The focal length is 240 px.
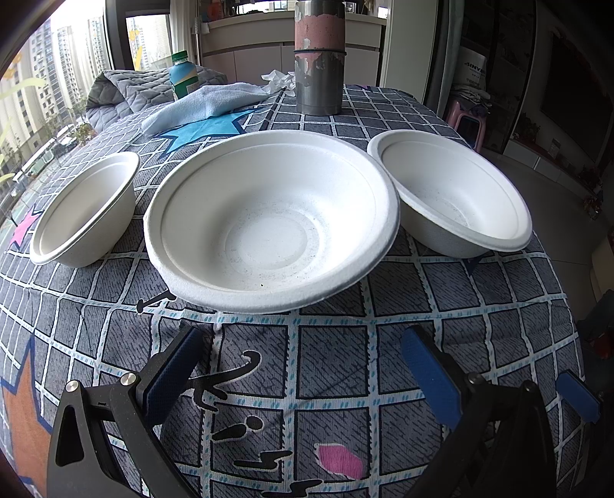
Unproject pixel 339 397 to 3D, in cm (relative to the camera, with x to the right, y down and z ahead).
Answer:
(2.0, 7.2, 11.0)

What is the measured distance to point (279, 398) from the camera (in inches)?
4.28

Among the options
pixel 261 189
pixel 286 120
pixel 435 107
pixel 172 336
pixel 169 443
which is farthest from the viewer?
pixel 435 107

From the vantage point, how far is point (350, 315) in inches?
5.48

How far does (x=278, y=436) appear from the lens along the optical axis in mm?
96

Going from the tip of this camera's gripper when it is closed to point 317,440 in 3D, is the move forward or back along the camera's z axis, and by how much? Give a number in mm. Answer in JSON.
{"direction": "back", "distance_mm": 35}

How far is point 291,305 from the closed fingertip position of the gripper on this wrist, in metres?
0.04

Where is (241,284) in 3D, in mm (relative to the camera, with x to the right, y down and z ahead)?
(-35, 13, 135)

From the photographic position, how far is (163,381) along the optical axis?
0.07 m

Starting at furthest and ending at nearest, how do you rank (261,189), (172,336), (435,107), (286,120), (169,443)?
(435,107)
(286,120)
(261,189)
(172,336)
(169,443)

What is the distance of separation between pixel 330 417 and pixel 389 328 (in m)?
0.06

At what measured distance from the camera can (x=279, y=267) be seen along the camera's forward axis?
0.472 feet

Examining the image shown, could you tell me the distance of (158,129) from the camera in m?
0.30

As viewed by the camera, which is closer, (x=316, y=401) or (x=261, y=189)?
(x=316, y=401)

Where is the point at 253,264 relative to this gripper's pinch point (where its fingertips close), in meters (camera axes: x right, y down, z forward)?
(-0.030, -0.033, 0.014)

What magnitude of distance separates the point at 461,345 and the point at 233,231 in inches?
6.94

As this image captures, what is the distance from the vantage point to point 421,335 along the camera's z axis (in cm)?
10.5

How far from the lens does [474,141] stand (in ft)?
3.78

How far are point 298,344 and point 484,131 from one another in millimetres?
1792

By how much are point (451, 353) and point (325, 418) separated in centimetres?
9.0

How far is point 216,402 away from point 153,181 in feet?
0.78

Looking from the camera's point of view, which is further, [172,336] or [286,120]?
[286,120]

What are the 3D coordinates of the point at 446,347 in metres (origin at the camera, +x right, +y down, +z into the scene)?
(0.094, 0.056, 0.126)

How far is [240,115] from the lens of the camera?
0.32 m

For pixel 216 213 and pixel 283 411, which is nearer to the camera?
pixel 283 411

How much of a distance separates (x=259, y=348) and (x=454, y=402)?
0.335 feet

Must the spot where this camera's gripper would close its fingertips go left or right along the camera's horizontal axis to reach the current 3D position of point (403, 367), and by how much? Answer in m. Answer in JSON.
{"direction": "right", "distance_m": 0.059}
